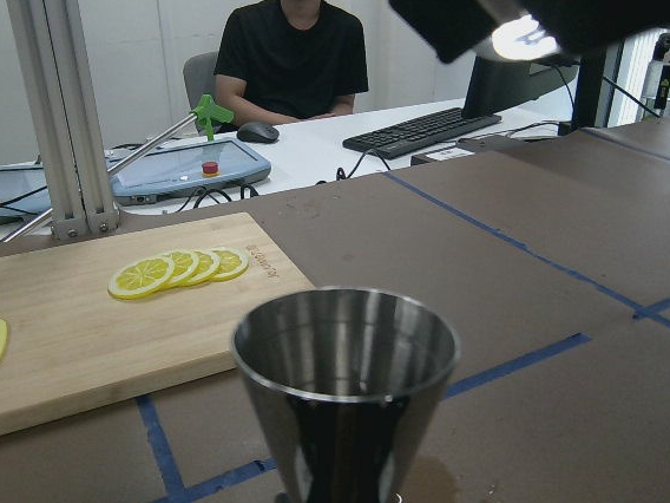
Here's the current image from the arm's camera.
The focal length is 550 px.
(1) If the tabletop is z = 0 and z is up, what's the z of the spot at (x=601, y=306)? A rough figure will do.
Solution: Around 0 inches.
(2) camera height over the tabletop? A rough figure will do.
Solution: Around 10 inches.
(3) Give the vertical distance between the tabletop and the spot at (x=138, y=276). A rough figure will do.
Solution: Around 1 inch.
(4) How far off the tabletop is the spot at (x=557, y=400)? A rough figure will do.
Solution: Around 0 inches.
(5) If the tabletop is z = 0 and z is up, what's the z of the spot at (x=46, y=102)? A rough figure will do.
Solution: Around 6 inches.
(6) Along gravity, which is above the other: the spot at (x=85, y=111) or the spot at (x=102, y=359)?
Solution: The spot at (x=85, y=111).
